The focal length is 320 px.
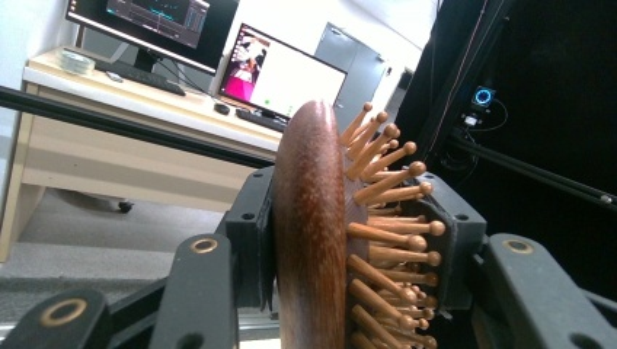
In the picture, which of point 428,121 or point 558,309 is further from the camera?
point 428,121

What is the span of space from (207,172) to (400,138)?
2.724 feet

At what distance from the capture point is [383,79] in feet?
17.046

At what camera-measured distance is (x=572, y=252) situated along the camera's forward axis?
0.988 m

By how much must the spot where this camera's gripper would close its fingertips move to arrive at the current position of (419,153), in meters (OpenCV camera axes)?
(0.462, -0.098, 1.235)

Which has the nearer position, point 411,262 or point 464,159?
point 411,262

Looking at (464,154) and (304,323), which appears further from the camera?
(464,154)

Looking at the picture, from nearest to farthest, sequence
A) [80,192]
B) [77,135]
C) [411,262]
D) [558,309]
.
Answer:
[558,309] → [411,262] → [77,135] → [80,192]

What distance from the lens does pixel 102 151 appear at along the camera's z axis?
1.134 m

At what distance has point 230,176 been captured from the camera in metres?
1.380

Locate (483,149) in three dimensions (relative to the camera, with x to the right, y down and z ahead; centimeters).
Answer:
(68.1, -10.0, 122.8)

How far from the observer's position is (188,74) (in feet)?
5.296

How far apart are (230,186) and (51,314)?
1.386 metres

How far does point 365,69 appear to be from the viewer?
16.397 feet

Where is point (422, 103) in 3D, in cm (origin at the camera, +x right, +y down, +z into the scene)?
(46.3, -28.9, 128.8)

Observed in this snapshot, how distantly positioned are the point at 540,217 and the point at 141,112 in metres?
1.416

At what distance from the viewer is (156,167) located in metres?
1.237

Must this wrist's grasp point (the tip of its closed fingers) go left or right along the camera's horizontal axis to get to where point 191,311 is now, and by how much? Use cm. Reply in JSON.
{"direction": "left", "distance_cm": 3.0}

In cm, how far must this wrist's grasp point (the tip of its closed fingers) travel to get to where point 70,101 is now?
118.2

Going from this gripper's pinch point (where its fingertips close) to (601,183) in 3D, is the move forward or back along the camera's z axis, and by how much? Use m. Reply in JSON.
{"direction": "forward", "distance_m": 0.827}

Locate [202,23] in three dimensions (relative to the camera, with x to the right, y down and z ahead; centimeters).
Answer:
(-48.8, -69.2, 144.1)

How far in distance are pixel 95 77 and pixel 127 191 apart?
430 millimetres

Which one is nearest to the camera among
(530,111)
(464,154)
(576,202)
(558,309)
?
(558,309)

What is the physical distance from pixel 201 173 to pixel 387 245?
1.325 meters

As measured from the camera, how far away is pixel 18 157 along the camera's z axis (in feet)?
3.364

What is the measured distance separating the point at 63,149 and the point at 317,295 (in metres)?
1.325

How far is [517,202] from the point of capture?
1.149 metres
